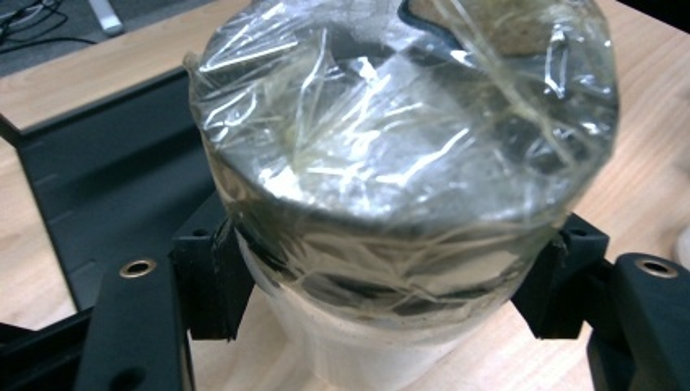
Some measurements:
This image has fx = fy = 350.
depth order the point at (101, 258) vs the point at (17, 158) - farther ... The point at (17, 158)
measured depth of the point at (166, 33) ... 41 cm
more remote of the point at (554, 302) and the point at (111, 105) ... The point at (111, 105)
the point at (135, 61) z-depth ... 37 cm
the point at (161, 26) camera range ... 41 cm
